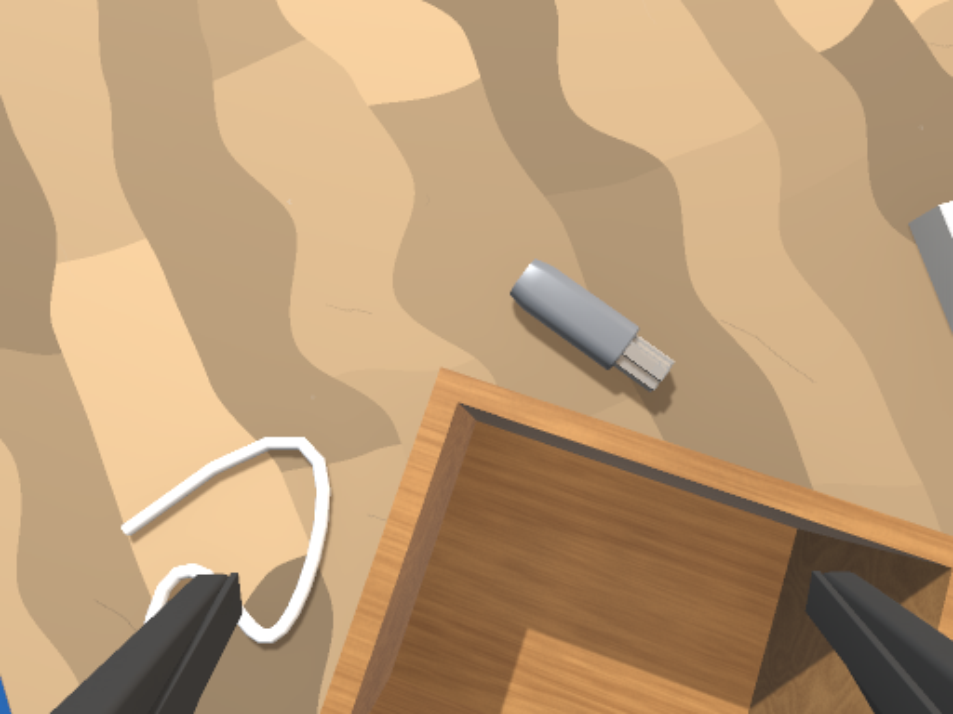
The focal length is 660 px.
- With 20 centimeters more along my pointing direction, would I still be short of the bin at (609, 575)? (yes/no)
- No.
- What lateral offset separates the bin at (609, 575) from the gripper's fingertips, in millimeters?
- Right: 34 millimeters.
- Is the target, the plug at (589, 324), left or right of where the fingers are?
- Right.
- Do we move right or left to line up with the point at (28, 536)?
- Left.
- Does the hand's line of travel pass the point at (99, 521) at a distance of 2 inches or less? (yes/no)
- No.
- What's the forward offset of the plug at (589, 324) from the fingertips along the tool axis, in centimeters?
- Around 10.4 centimeters.
